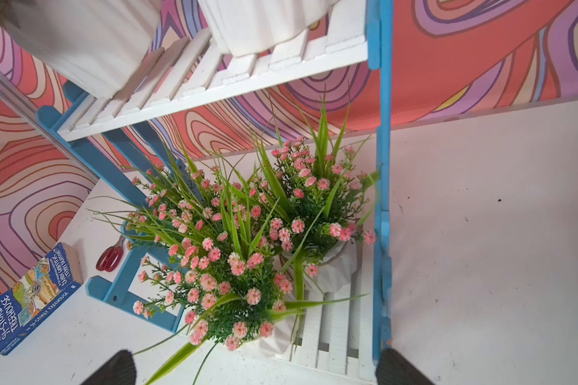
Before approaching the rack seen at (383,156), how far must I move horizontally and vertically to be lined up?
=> 8.5 centimetres right, 4.5 centimetres up
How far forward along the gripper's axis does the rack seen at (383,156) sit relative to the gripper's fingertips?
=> 11.2 centimetres
